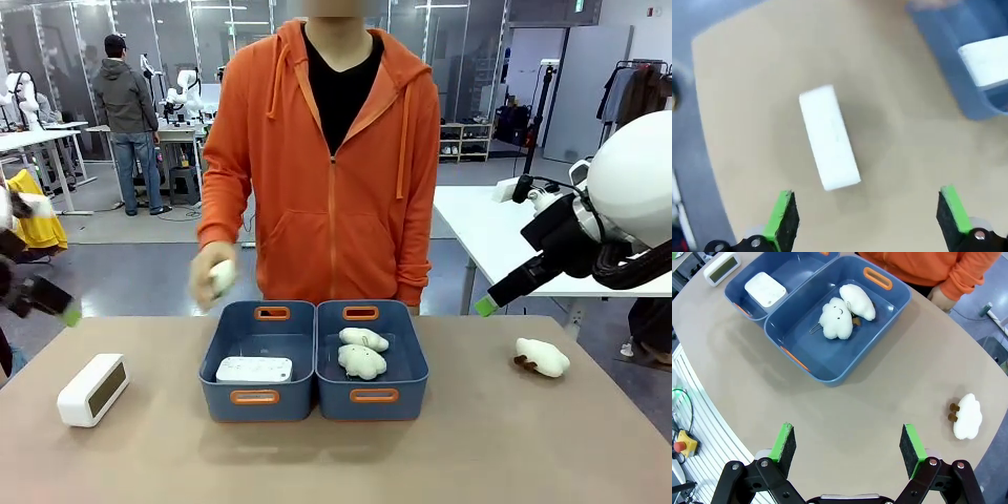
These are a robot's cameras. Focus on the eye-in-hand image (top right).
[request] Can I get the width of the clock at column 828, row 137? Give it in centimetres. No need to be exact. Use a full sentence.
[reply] The clock at column 828, row 137 is roughly 5 cm across.
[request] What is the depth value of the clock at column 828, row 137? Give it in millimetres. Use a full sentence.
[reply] The clock at column 828, row 137 appears at a camera distance of 311 mm.
